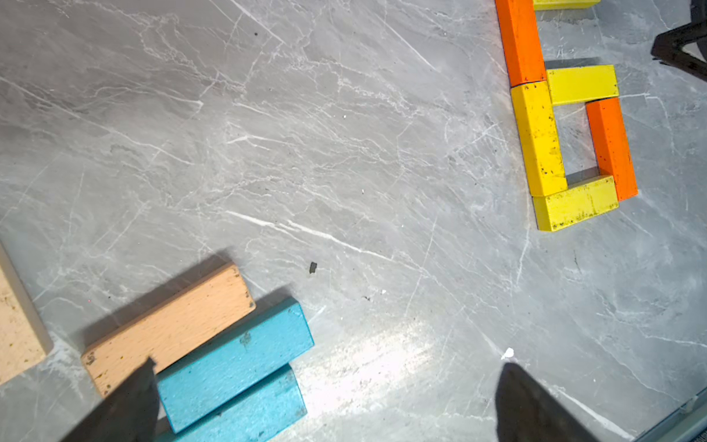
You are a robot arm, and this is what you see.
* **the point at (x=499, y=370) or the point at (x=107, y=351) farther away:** The point at (x=499, y=370).
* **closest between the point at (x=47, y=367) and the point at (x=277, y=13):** The point at (x=47, y=367).
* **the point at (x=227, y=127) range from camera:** 24.2 cm.
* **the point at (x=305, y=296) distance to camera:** 26.9 cm.
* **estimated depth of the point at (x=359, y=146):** 28.2 cm.
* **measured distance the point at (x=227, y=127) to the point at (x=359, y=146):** 9.4 cm.
